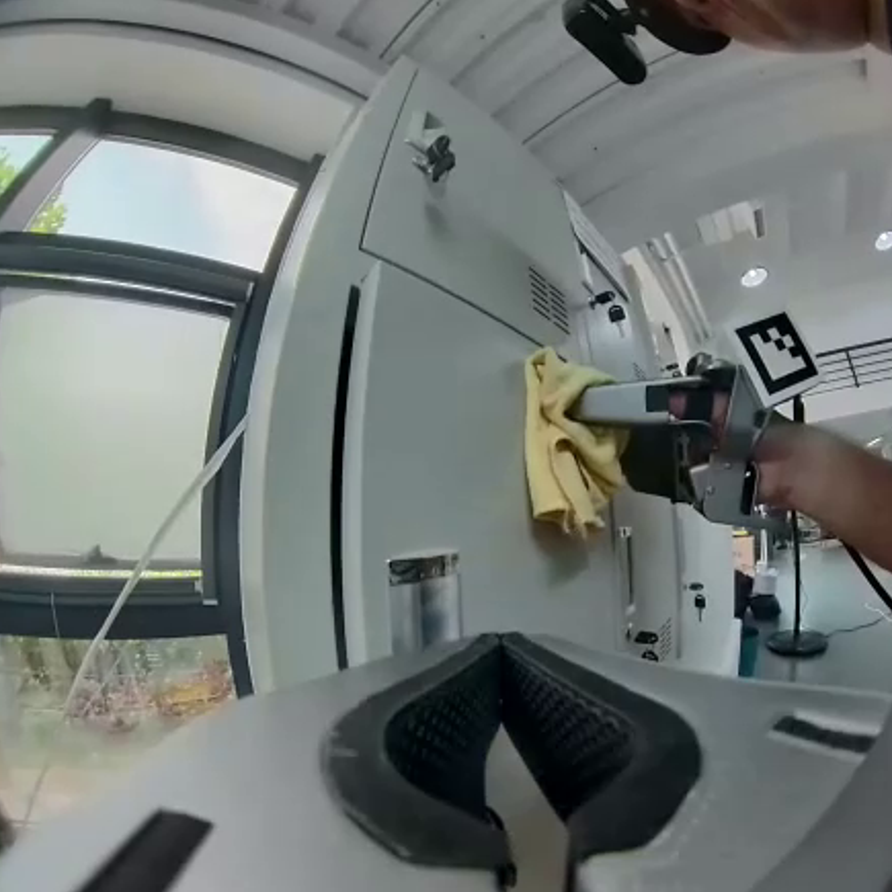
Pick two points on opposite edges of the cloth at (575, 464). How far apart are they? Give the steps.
True span ≈ 13.5 cm
Endpoints: (575, 361), (575, 532)
Apparent span = 532 − 361 = 171 px
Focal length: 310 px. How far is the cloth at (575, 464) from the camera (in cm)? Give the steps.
Distance from the camera = focal length × true span / apparent span = 310 × 13.5 / 171 = 24.5 cm
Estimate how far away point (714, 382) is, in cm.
18.3
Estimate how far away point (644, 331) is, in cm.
59.3
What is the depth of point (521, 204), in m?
0.314
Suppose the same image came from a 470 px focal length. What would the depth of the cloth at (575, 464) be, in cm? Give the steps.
Distance from the camera = focal length × true span / apparent span = 470 × 13.5 / 171 = 37.1 cm
